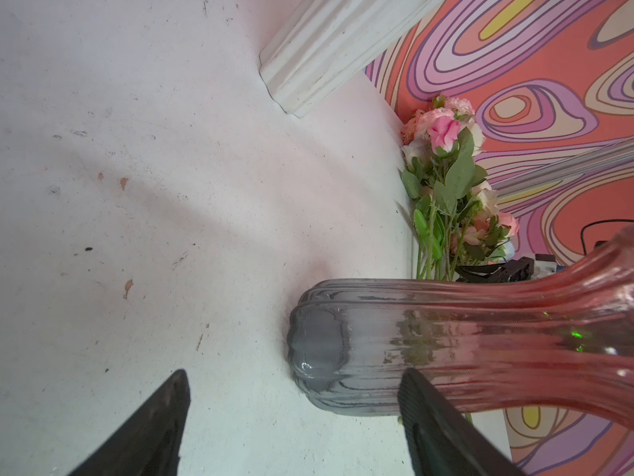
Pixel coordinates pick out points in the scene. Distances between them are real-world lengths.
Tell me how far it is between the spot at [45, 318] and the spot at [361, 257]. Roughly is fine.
I get 300 millimeters.

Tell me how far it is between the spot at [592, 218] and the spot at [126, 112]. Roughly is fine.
I get 940 millimeters.

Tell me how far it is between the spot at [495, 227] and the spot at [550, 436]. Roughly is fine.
I get 435 millimeters.

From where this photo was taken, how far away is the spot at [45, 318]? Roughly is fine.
123 millimeters, roughly.

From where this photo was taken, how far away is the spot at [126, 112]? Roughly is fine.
It's roughly 173 millimeters from the lens.

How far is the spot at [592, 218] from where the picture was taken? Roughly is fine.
I'd estimate 692 millimeters.

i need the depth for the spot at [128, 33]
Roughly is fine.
It's 186 millimeters away.

